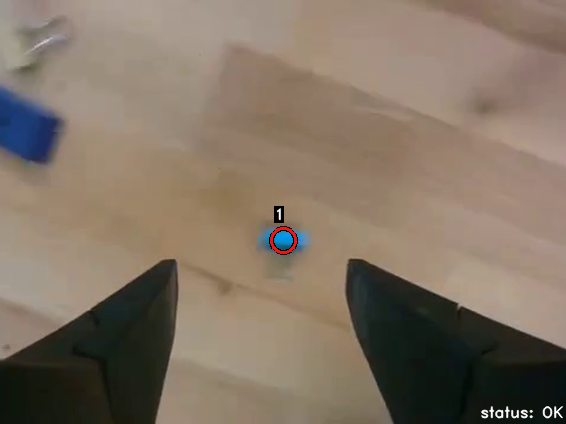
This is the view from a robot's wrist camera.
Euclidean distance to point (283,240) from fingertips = 37 mm
